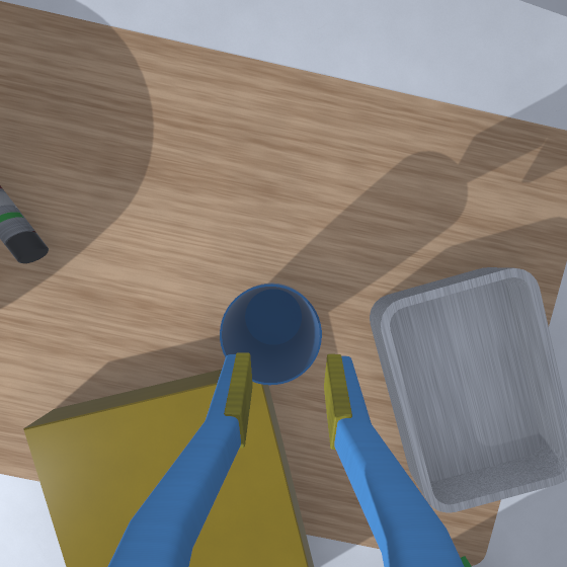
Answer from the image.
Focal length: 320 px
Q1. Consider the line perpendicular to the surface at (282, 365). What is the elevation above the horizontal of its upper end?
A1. 5 deg

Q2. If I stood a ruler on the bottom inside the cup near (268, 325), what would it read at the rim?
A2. 5 centimetres

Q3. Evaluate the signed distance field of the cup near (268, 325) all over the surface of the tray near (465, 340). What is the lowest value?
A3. 4 centimetres

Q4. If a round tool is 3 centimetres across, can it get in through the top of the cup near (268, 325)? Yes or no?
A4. Yes

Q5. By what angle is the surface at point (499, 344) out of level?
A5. 0 deg

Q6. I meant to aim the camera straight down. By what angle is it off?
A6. 4 deg

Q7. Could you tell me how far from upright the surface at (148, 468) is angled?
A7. 90 deg

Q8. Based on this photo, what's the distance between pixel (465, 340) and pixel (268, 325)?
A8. 13 centimetres

